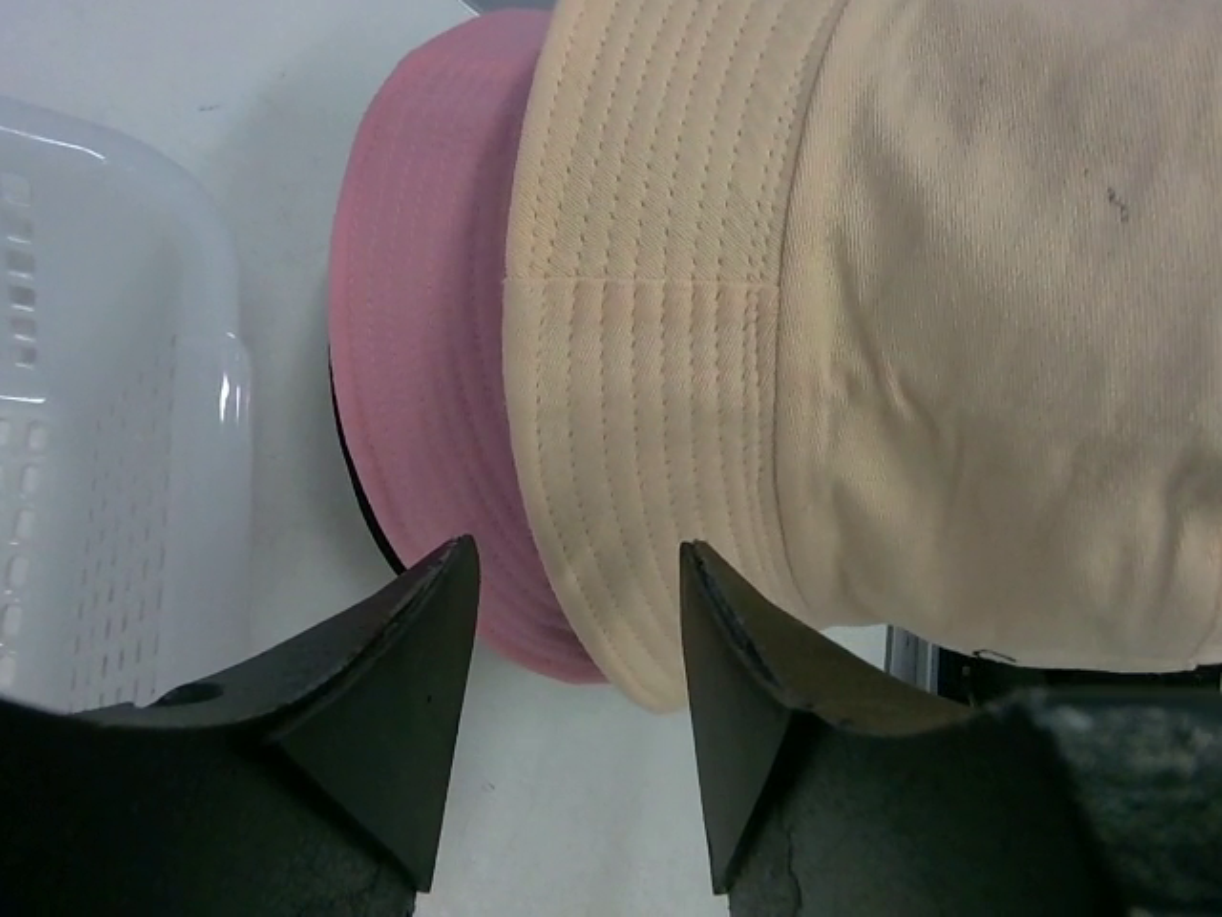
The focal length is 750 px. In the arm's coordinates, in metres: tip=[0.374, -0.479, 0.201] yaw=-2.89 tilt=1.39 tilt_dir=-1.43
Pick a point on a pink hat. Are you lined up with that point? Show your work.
Pink hat: at (417, 239)
Going straight down, the gripper lands at: (353, 690)
Gap right in the picture ≈ -0.035 m, ignoring height (the point only appears right of the landing spot because of the viewpoint)
Gap up in the picture ≈ 0.094 m
Picture right, in the arm's axes = (cos(yaw), sin(yaw)) = (cos(-2.89), sin(-2.89)) = (-0.969, -0.249)
Picture up, in the arm's axes = (-sin(yaw), cos(yaw)) = (0.249, -0.969)
Move = gap right × picture right + gap up × picture up = -0.035 × (-0.969, -0.249) + 0.094 × (0.249, -0.969) = (0.057, -0.082) m
Target = tip + move = (0.374, -0.479) + (0.057, -0.082) = (0.431, -0.561) m
Length of the move = √(0.057² + (-0.082)²) = 0.100 m
Lined up (within 0.02 m)? 0.100 ≥ 0.02, so no
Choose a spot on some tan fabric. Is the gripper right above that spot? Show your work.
Tan fabric: at (863, 316)
Going straight down, the gripper lands at: (353, 690)
Gap right in the picture ≈ 0.037 m
Gap up in the picture ≈ 0.044 m
Picture right, in the arm's axes = (cos(yaw), sin(yaw)) = (cos(-2.89), sin(-2.89)) = (-0.969, -0.249)
Picture up, in the arm's axes = (-sin(yaw), cos(yaw)) = (0.249, -0.969)
Move = gap right × picture right + gap up × picture up = 0.037 × (-0.969, -0.249) + 0.044 × (0.249, -0.969) = (-0.025, -0.052) m
Target = tip + move = (0.374, -0.479) + (-0.025, -0.052) = (0.349, -0.531) m
Length of the move = √((-0.025)² + (-0.052)²) = 0.058 m
Lined up (within 0.02 m)? 0.058 ≥ 0.02, so no
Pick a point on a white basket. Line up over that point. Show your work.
White basket: at (125, 367)
Going straight down, the gripper lands at: (353, 690)
Gap right in the picture ≈ -0.099 m
Gap up in the picture ≈ 0.079 m
Picture right, in the arm's axes = (cos(yaw), sin(yaw)) = (cos(-2.89), sin(-2.89)) = (-0.969, -0.249)
Picture up, in the arm's axes = (-sin(yaw), cos(yaw)) = (0.249, -0.969)
Move = gap right × picture right + gap up × picture up = -0.099 × (-0.969, -0.249) + 0.079 × (0.249, -0.969) = (0.116, -0.052) m
Target = tip + move = (0.374, -0.479) + (0.116, -0.052) = (0.490, -0.531) m
Length of the move = √(0.116² + (-0.052)²) = 0.127 m
Lined up already (within 0.02 m)? 0.127 ≥ 0.02, so no
